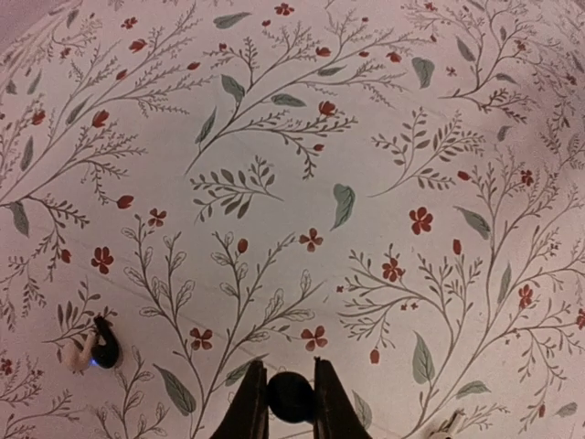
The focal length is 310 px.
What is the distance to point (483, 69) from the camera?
0.701 ft

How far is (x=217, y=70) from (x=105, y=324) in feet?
0.61

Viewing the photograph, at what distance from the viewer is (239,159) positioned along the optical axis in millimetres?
187

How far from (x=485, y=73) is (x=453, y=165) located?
0.11m

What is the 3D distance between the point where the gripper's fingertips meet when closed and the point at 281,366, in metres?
0.07

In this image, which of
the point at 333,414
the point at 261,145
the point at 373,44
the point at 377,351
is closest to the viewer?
the point at 333,414

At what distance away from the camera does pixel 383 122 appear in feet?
0.64

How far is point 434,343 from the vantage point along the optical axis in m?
0.16

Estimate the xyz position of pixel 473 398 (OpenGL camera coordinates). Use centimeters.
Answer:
(11.4, -11.4, -14.8)

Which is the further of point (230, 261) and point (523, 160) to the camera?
point (523, 160)

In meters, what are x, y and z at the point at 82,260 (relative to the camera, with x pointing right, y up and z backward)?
(-0.133, -0.029, -0.169)

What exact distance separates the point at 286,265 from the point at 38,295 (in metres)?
0.17

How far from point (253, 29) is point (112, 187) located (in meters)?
0.16

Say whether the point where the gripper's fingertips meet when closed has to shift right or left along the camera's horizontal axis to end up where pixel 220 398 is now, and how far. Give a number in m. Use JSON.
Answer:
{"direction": "left", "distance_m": 0.039}

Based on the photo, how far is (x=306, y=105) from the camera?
0.20 m

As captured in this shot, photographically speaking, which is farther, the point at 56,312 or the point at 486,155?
the point at 486,155

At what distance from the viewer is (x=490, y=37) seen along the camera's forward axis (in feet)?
0.74

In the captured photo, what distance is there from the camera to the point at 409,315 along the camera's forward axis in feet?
0.54

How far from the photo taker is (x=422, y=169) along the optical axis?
0.19m

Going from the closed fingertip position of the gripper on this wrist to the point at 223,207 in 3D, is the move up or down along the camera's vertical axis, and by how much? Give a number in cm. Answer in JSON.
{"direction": "up", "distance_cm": 5.6}

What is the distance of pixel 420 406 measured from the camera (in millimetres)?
149

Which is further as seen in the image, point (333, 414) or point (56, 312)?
point (56, 312)

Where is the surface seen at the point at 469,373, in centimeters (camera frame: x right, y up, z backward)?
(11.0, -9.7, -15.3)

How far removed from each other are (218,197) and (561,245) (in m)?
0.25

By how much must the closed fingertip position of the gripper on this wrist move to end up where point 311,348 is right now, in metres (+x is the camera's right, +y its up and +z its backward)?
(0.011, -0.021, -0.065)

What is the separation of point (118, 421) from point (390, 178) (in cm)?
22.8

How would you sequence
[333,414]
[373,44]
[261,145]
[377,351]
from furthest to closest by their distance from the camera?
[373,44] > [261,145] > [377,351] > [333,414]
